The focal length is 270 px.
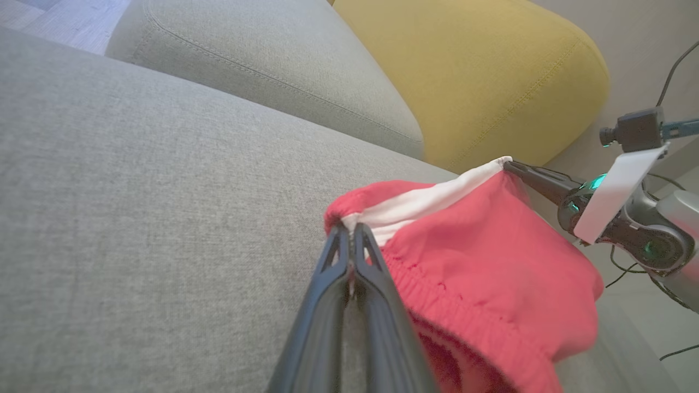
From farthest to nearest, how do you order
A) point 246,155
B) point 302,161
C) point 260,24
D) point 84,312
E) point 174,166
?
1. point 260,24
2. point 302,161
3. point 246,155
4. point 174,166
5. point 84,312

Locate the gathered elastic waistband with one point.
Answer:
(454, 305)

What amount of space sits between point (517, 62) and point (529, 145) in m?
0.19

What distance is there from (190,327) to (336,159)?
0.533 ft

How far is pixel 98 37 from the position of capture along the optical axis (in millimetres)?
745

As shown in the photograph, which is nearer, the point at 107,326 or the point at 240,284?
the point at 107,326

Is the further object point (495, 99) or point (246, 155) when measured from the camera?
point (495, 99)

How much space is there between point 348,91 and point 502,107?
1.061ft

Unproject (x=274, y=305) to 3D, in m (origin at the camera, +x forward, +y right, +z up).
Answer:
(0.110, -0.031, -0.041)

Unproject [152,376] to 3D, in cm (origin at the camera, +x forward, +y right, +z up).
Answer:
(7.6, -5.9, -5.0)

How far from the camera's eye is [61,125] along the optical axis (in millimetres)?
113

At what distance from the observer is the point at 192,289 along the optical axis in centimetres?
9.8

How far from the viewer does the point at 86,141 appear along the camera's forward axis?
0.375 ft

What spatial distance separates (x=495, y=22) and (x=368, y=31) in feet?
1.62

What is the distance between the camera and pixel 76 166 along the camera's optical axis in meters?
0.10

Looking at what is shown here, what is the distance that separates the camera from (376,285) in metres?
0.08

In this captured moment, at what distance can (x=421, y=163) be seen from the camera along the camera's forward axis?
349 millimetres

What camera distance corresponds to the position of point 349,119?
46.5cm
